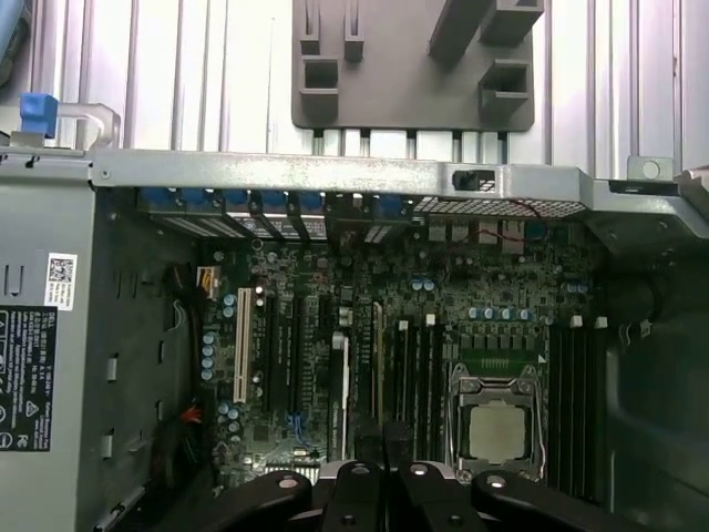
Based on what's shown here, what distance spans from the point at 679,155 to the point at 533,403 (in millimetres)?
257

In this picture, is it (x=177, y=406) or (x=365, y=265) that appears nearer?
(x=177, y=406)

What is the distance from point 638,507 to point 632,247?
18.8cm

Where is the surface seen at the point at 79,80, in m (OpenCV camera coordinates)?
(-0.231, -0.163, 0.367)

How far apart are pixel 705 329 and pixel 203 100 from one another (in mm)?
397

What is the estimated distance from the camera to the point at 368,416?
34.0cm

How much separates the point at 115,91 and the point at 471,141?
30.5 centimetres

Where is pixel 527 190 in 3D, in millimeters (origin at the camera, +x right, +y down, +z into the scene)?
(81, -38, 202)

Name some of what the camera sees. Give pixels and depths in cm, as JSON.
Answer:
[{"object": "grey fixture plate", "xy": [410, 65], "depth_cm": 37.2}, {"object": "socket", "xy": [495, 431], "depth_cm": 33.9}]

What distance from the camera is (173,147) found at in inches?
14.44

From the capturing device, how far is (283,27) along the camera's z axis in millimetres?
376

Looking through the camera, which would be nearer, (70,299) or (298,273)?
(70,299)

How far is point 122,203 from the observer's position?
8.73 inches

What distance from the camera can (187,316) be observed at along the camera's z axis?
1.087 ft

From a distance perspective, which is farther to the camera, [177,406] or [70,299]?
[177,406]

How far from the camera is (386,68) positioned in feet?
1.217

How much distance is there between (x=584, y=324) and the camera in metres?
0.346

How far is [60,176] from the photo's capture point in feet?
0.634
